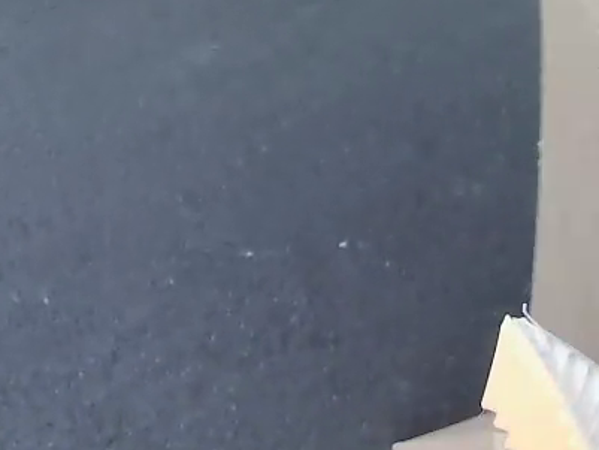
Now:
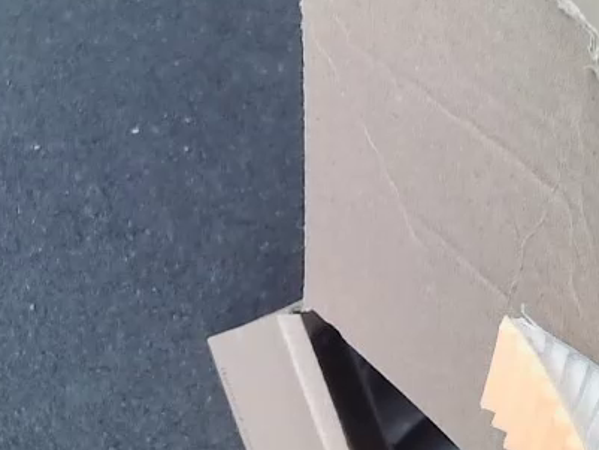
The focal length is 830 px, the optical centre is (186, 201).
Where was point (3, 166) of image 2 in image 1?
[216, 270]
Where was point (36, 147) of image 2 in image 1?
[249, 253]
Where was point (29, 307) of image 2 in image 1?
[231, 407]
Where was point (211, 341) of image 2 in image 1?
[396, 447]
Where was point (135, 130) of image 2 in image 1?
[342, 244]
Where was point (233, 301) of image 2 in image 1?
[420, 412]
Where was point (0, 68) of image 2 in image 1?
[217, 171]
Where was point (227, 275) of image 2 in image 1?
[417, 388]
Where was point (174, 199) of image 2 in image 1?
[375, 313]
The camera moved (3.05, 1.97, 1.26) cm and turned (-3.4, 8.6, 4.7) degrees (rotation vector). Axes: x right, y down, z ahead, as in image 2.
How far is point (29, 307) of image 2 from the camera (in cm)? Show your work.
Same point in image 1: (231, 407)
Lens distortion: too large to triangulate
Depth ≈ 26.7 cm
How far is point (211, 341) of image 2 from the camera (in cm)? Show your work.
Same point in image 1: (396, 447)
Lens distortion: too large to triangulate
Depth ≈ 26.7 cm
